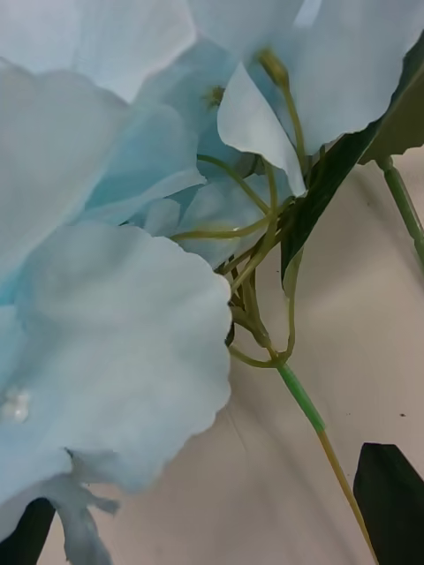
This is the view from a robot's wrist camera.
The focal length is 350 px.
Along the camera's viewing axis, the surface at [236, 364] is 14 centimetres out.
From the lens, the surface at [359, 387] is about 15 centimetres away.
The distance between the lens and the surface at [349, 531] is 15 centimetres.
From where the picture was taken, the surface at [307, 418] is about 15 centimetres away.
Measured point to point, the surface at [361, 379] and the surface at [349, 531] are 7 centimetres apart.
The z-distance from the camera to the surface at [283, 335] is 14 centimetres.
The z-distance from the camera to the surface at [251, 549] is 15 centimetres.
